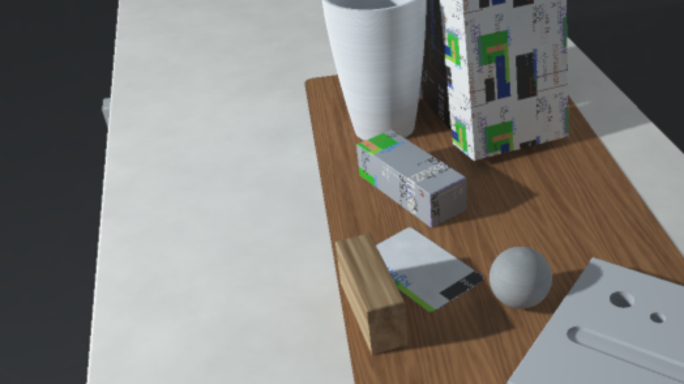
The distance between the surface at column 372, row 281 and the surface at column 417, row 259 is 8.4 centimeters.
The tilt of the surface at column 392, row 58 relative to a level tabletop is 84°.
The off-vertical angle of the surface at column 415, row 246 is 90°.
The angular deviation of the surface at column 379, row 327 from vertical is 0°.
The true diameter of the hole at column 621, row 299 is 1.7 centimeters.
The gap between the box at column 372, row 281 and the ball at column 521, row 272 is 6.6 centimeters.
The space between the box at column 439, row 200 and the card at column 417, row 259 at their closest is 1.1 centimeters.
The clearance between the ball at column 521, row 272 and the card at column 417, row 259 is 1.8 centimeters.
